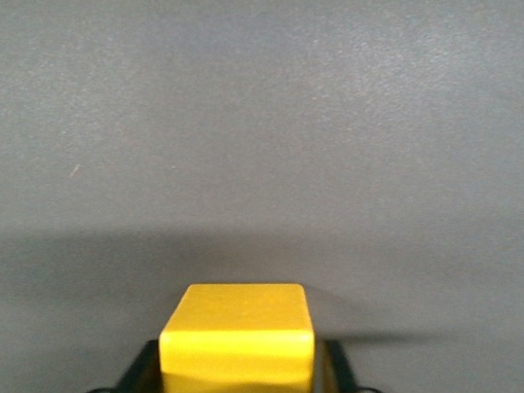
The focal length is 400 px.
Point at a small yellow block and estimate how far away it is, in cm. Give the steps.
Location: (237, 371)
Edges: (161, 373), (312, 373)
Size in pixels = 312 - 161 = 151 px
Actual size: about 4.8 cm
Depth = focal length * actual size / size in pixels = 400 * 4.8 / 151 = 12.7 cm
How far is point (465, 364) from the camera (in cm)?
17.8
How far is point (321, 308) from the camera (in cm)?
17.4
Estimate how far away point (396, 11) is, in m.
0.157
